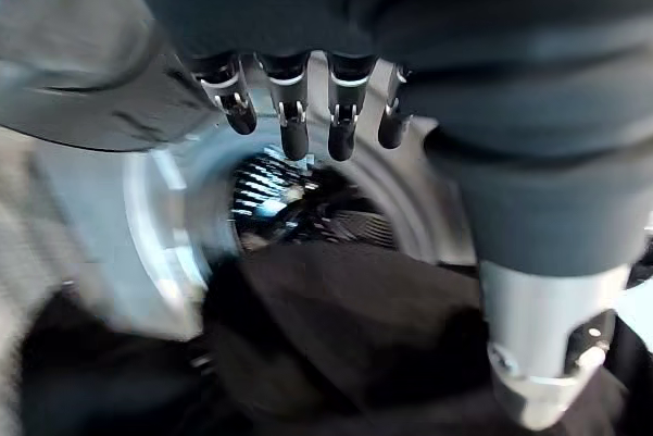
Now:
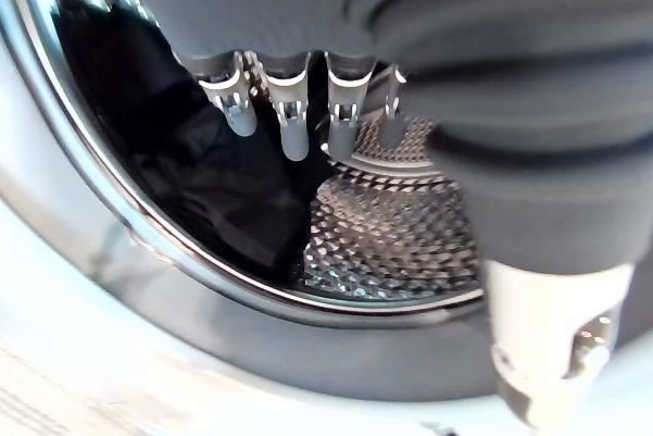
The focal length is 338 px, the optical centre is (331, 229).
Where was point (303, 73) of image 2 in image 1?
on the gripper
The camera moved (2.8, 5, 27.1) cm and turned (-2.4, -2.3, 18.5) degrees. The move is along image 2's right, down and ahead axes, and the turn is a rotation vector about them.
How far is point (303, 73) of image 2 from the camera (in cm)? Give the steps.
Same point in image 1: it moves with the camera, so can't triangulate
Depth ~ 11.9 cm
